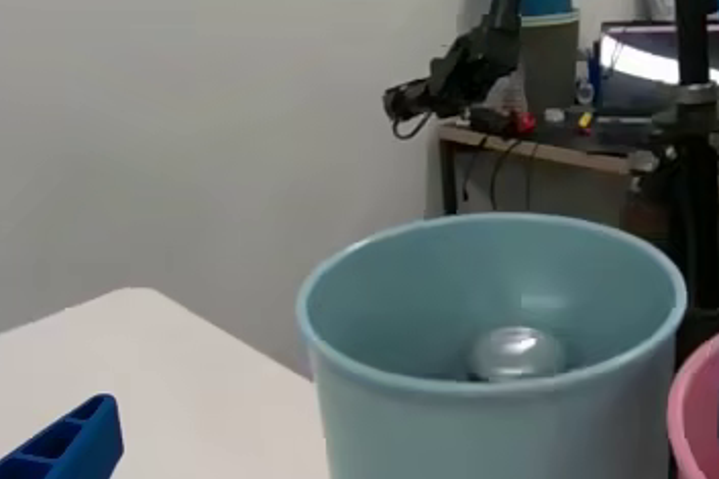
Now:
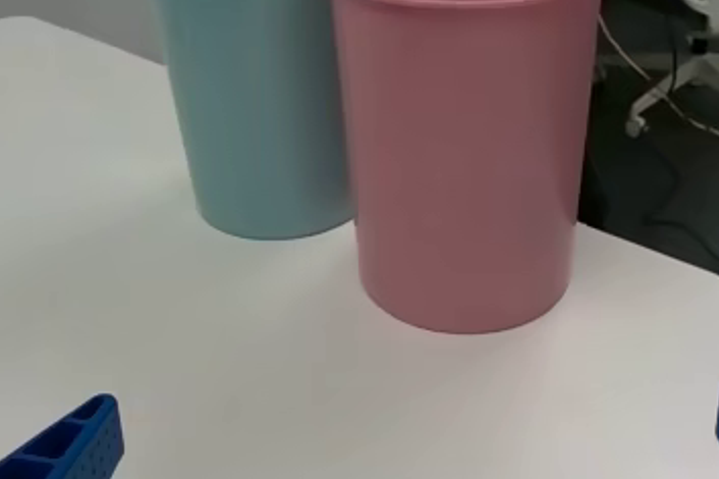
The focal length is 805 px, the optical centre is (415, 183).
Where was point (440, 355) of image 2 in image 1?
out of view
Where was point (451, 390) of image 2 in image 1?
out of view
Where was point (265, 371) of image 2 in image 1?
out of view
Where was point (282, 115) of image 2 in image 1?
out of view
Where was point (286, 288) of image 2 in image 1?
out of view
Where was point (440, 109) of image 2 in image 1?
out of view
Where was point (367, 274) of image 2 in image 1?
out of view
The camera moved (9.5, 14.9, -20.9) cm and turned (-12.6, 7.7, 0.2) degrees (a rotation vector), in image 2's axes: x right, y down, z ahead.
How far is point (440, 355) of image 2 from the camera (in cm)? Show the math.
Same point in image 1: out of view, so can't triangulate
Estimated depth ~ 49.5 cm
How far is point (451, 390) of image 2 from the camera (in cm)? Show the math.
Same point in image 1: out of view, so can't triangulate
Estimated depth ~ 47.1 cm
